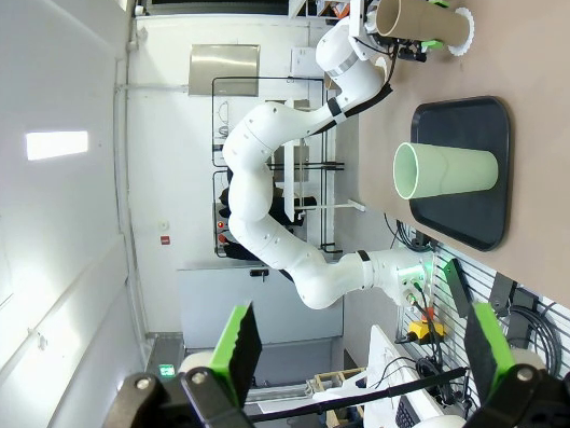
**Which half of the photo should I crop off to keep the cup, right or left?**
left

**Which half of a non-mirrored copy of this photo contains the part of the black tray at (x=473, y=123), left or right?**
right

**Assuming x increases rightward, does the cup have a larger x-coordinate than the image's centre pixel?**
yes

